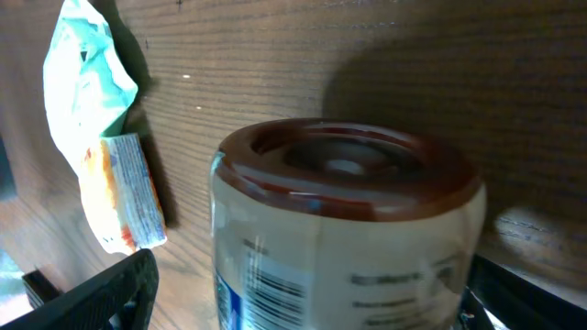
Fingers up or down in cam image for the jar:
up
camera range to the jar:
5.6 centimeters
the jar horizontal offset from tool tip:
right 1.1 centimeters
